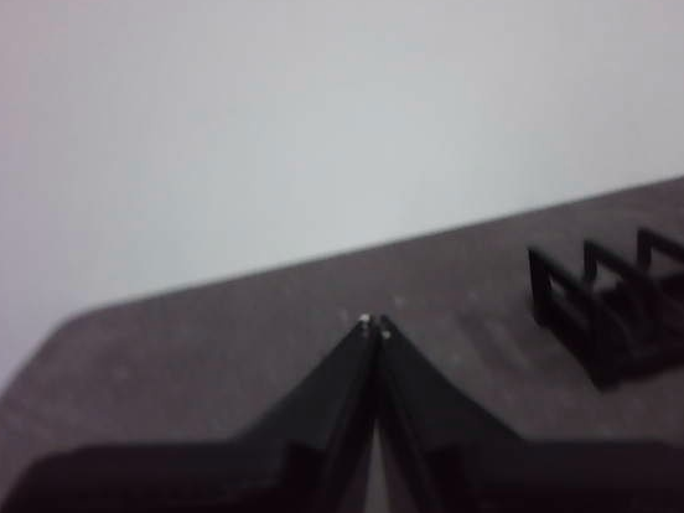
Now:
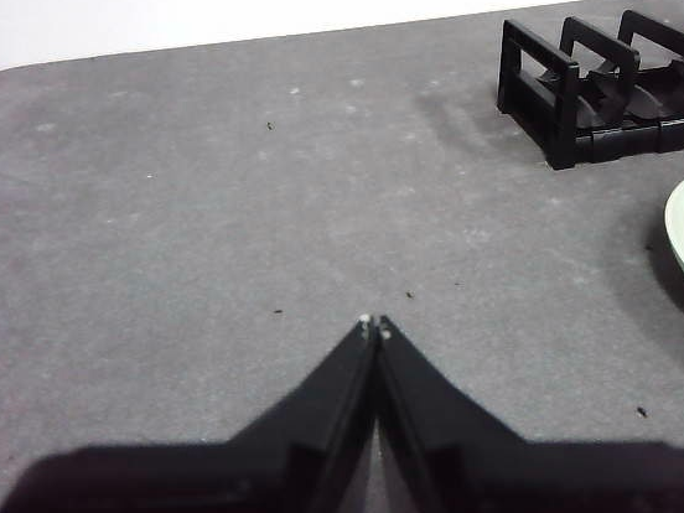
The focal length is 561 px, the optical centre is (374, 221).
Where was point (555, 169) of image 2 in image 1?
[601, 390]
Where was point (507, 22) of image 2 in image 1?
[531, 250]
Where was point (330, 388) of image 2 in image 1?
on the gripper
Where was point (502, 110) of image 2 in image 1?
[540, 324]
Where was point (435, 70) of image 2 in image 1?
[471, 282]
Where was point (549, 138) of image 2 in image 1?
[589, 358]
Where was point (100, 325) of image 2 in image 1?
out of view
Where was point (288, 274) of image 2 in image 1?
out of view
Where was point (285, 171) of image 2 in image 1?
hidden
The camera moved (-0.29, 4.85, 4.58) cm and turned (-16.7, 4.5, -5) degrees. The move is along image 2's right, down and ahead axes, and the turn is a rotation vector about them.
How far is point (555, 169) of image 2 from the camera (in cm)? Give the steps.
Match in image 1: (601, 390)
Lens distortion: small
With the camera's turn undone = (601, 390) rotated by (16.7, -4.5, 5) degrees = (534, 235)
Disparity in y = 235 - 169 = 66 px
Pixels from centre = 235 - 221 = 14 px
Depth = (focal length * move down - pixels from centre * move ahead) / disparity = (561 * 4.85 - 14 * 4.58) / 66 = (2720.85 - 64.12) / 66 = 2656.73 / 66 = 40.3 cm
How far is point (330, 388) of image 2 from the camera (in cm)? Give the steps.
Match in image 1: it moves with the camera, so can't triangulate
Depth ~ 9.4 cm
